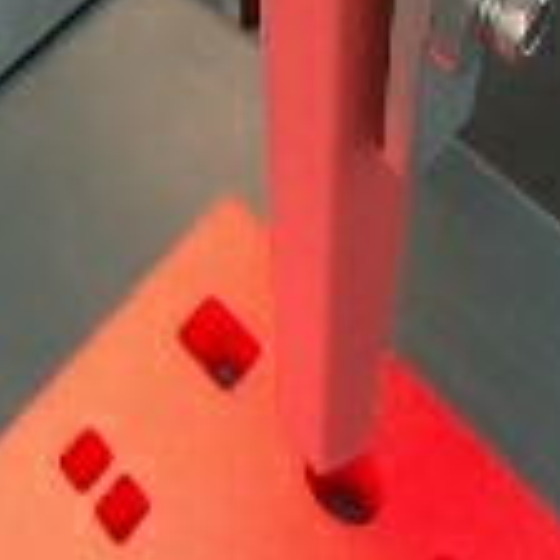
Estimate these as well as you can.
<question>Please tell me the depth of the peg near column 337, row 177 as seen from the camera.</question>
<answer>approx. 143 mm</answer>
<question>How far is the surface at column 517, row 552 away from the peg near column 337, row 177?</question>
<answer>approx. 216 mm</answer>
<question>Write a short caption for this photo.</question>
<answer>Lining up a peg with a hole</answer>
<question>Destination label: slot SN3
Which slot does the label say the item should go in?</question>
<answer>SN3</answer>
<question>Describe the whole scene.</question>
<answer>A long red bar with flat sides is held upright over an orange-red board with several holes in it. Its lower end is right at one of the holes, and part of a metallic device shows at the upper right. The surroundings are mostly grey.</answer>
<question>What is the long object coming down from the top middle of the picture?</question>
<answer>A red peg with flat sides</answer>
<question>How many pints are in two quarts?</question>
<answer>Four pints</answer>
